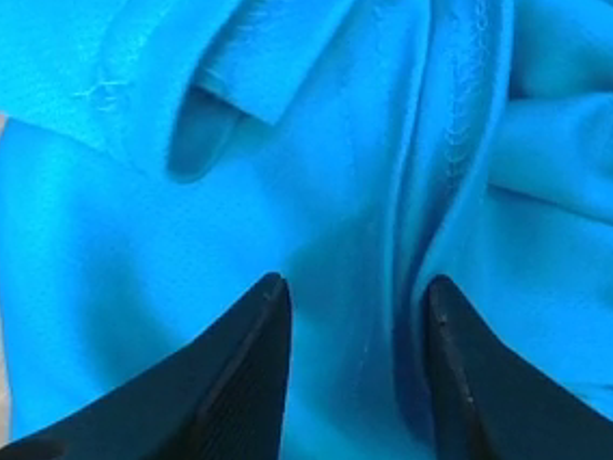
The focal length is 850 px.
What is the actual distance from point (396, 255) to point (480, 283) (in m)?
0.02

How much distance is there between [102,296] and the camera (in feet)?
0.53

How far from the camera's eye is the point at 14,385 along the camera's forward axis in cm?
17.1

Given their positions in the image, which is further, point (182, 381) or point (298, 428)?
point (298, 428)

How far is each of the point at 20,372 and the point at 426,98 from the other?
0.305 ft

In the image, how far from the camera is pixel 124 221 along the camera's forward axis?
159 millimetres

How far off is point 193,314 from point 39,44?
5.5 centimetres

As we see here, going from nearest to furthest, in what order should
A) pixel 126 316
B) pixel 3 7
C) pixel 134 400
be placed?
pixel 134 400 → pixel 3 7 → pixel 126 316

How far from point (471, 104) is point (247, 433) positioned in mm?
74

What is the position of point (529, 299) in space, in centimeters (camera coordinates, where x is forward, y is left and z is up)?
(16.0, -4.3, -1.3)

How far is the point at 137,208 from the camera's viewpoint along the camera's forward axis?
0.16m

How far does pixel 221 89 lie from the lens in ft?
0.45

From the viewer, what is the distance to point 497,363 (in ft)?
0.33

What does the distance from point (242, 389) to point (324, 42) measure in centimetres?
6.1

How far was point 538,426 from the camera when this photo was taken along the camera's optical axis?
0.266 feet

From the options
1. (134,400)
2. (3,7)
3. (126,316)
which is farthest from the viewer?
(126,316)

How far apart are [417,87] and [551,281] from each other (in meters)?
0.05

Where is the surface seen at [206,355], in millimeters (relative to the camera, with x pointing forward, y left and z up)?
(108, 12, -16)

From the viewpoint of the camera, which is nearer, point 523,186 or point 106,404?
point 106,404

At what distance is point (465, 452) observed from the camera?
0.08 m

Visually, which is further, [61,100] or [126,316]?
[126,316]

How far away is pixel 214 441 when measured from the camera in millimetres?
91

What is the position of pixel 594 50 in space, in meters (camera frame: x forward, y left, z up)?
(0.150, -0.053, 0.033)
